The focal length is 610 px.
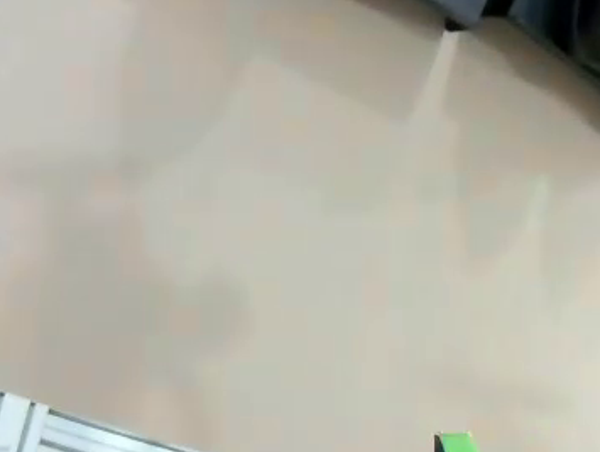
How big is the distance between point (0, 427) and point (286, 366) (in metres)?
0.284

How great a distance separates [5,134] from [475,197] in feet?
1.106

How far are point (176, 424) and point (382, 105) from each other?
0.871 feet

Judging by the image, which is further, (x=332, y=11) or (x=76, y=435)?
(x=76, y=435)

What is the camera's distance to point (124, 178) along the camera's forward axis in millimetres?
384

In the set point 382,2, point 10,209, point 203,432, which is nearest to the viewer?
point 10,209

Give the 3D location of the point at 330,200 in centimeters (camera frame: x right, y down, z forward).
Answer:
(2.1, -1.8, 42.3)

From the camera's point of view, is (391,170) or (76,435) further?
(76,435)

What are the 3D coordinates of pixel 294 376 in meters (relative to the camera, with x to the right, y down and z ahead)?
(-0.003, 0.104, 0.418)

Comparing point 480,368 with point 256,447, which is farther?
point 480,368

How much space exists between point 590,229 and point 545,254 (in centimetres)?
5.6

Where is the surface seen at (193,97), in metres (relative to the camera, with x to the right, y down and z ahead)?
(-0.069, -0.086, 0.396)

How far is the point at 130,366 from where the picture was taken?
38.6 cm

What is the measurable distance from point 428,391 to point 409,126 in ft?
0.650

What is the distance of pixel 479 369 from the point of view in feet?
1.509

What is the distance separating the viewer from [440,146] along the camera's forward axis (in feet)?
1.467

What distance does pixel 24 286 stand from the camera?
366 millimetres

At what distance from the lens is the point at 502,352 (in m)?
0.467

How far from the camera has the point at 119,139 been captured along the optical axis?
1.255 feet

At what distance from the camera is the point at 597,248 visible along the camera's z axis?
1.618ft

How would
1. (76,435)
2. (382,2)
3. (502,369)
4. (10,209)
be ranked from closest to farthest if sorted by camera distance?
(10,209), (382,2), (502,369), (76,435)

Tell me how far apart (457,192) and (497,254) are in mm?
60

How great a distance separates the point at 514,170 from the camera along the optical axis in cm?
46.6
